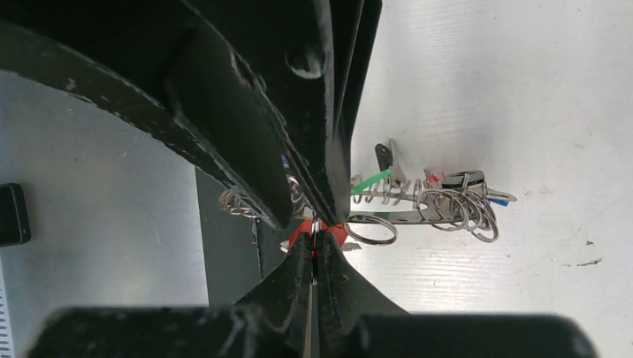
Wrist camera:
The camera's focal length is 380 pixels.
depth diff the point at (57, 186) - the point at (602, 193) (centimetres)	18
closest between the point at (584, 80) and the point at (267, 15)	point at (267, 15)
lens-to-point at (631, 59) distance (centimetres)	28
the point at (116, 266) camera distance (centimetres)	45
depth of the point at (179, 182) (centimetres)	42
